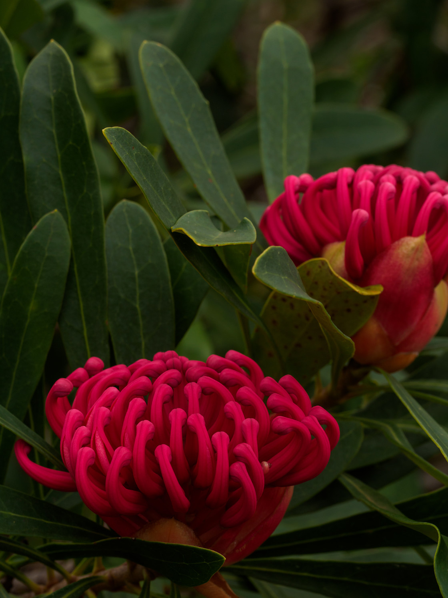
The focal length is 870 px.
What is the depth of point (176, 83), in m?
0.298
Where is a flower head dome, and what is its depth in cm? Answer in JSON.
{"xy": [185, 447], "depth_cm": 24.0}
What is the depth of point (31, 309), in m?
0.270
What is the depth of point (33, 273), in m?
0.269
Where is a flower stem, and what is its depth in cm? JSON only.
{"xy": [341, 386], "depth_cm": 30.0}
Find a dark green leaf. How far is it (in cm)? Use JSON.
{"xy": [68, 194], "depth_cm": 28.1}
